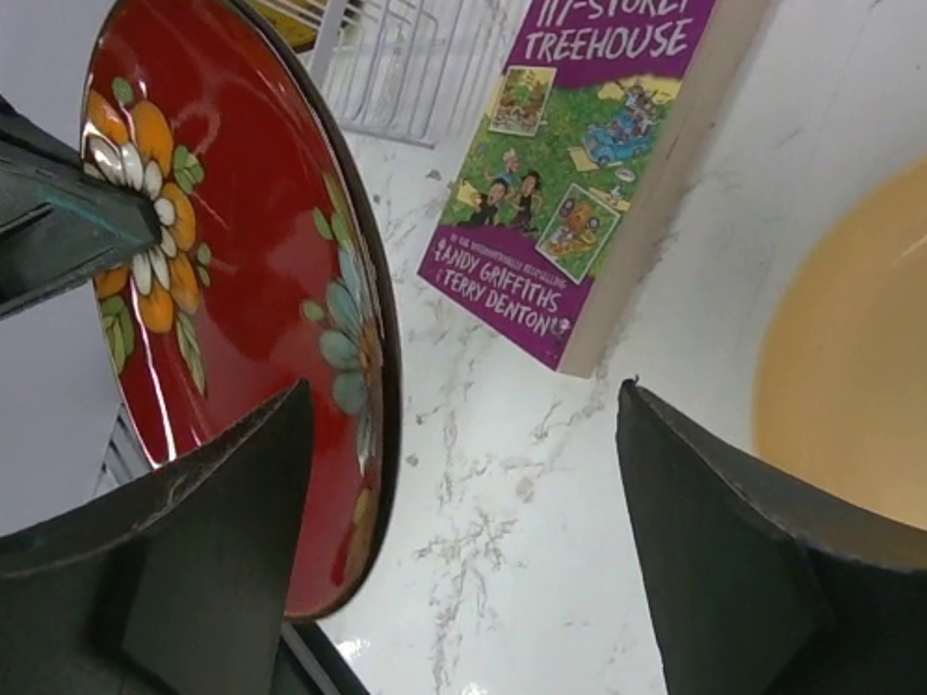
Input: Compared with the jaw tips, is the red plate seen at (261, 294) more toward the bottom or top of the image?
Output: The red plate seen at (261, 294) is nearer the top of the image than the jaw tips.
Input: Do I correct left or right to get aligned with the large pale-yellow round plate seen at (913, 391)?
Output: It's right for the large pale-yellow round plate seen at (913, 391).
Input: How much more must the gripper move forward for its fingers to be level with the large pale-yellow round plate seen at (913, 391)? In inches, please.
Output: It's 2.3 inches.
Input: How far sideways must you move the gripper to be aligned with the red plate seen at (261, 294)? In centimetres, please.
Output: About 4.9 centimetres left, I think.
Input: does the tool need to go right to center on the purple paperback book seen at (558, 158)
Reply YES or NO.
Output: YES
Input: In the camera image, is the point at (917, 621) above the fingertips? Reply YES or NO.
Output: NO.
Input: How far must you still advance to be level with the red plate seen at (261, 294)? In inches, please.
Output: Something like 1.4 inches.
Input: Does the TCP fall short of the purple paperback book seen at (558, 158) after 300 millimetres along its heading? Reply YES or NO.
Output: NO
